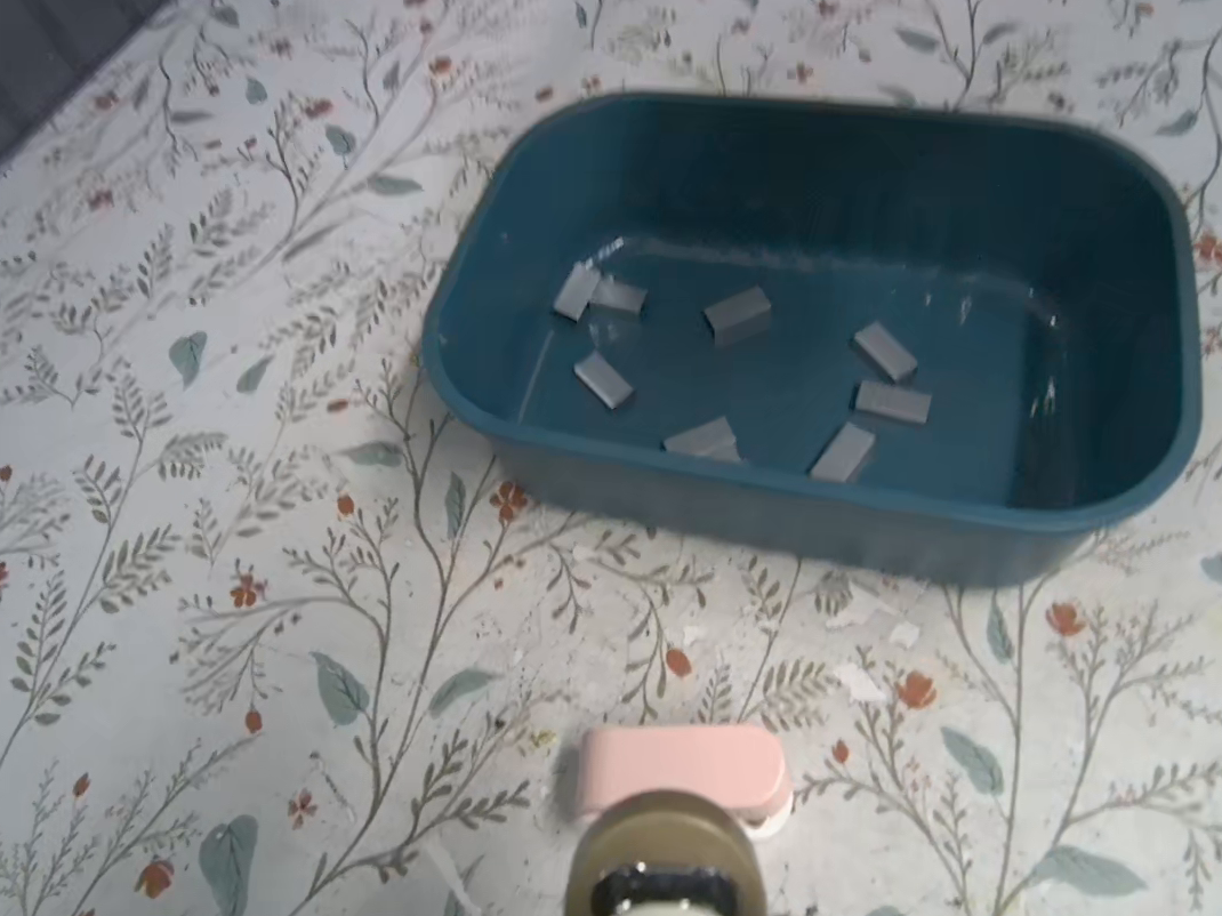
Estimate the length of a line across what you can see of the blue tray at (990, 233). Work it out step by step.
True size ≈ 24.2 cm
Opposite edges: (432, 303), (1198, 369)
Size in pixels = √((1198 − 432)² + (369 − 303)²) = 769 px
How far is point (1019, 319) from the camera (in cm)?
31.8
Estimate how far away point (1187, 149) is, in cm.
35.8
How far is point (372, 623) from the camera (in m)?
0.288
